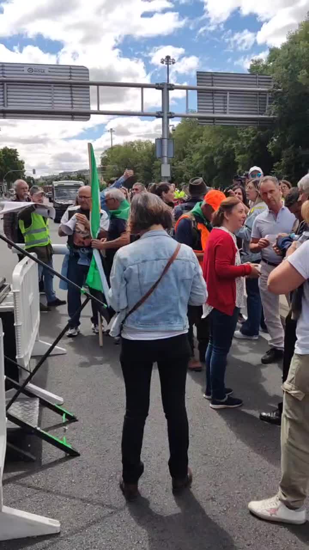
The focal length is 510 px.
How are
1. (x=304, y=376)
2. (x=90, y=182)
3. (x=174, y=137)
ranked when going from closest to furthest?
(x=304, y=376), (x=90, y=182), (x=174, y=137)

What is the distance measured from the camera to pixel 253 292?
19.4 feet

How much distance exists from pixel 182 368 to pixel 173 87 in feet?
59.3

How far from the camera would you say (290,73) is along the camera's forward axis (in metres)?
27.8

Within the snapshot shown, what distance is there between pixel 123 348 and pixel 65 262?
3.76 metres

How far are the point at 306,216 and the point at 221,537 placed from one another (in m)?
1.70

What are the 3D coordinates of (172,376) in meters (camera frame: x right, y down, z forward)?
(0.10, 0.57, 2.88)

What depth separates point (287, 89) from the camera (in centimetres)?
2752

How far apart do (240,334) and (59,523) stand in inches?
153

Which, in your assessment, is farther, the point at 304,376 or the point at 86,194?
the point at 86,194

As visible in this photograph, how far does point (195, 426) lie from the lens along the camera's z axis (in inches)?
152

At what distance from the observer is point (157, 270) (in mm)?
2771

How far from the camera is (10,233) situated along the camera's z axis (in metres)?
7.83

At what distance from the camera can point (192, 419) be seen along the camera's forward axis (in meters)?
3.99

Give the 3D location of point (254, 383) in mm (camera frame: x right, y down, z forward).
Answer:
(929, 1013, 4746)

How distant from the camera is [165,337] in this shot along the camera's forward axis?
9.24 ft

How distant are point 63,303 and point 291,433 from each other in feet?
19.2

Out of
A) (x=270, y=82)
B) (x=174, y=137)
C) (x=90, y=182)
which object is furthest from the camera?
(x=174, y=137)

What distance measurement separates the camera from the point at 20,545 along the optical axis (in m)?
2.55

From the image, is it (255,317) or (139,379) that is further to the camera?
(255,317)

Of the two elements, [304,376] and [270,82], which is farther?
[270,82]

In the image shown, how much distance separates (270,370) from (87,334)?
2.47 metres

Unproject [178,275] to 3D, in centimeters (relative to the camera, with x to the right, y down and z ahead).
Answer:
(13, 0, 284)
